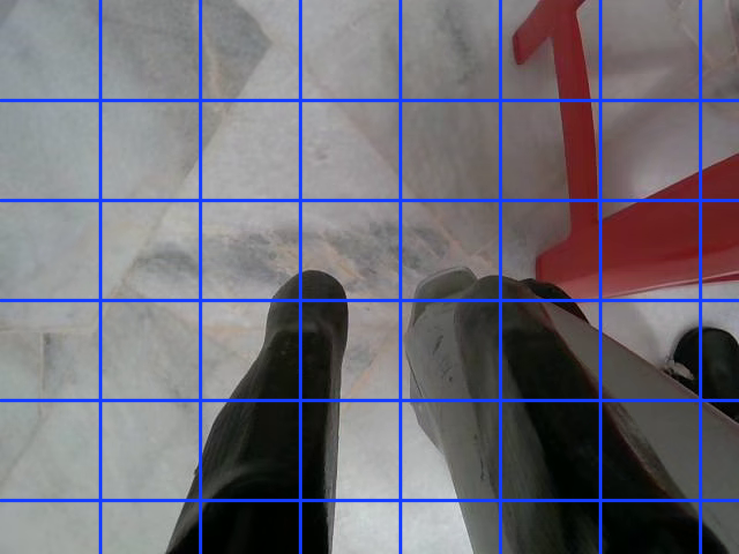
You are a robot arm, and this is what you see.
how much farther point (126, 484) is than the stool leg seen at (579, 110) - 157 mm
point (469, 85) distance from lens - 537 mm
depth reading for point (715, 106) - 523 mm
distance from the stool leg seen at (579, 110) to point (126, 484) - 645 mm
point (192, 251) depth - 558 mm
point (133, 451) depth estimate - 564 mm
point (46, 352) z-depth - 569 mm
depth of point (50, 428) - 569 mm
